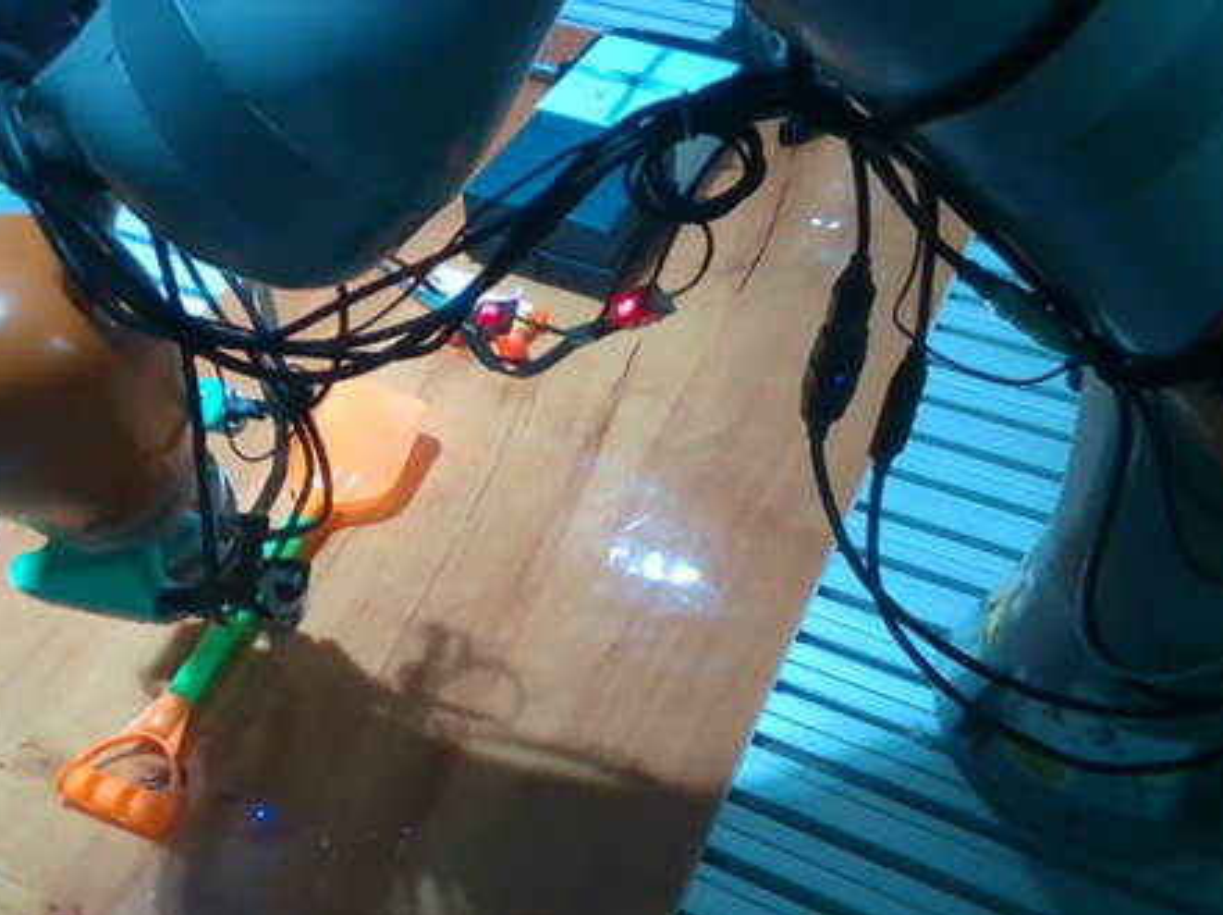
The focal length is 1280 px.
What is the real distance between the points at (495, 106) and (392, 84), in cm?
5.1
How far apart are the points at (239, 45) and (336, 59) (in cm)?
3.2
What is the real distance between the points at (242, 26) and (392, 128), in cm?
5.6
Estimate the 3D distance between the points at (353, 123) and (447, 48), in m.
0.040
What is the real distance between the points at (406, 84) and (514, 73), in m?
0.053
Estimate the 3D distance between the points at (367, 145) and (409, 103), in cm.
1.9
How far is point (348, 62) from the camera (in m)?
0.407
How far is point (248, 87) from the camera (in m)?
0.412
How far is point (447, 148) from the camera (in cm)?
44.5
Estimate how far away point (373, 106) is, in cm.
41.5
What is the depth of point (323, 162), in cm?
42.6
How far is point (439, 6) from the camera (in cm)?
41.6
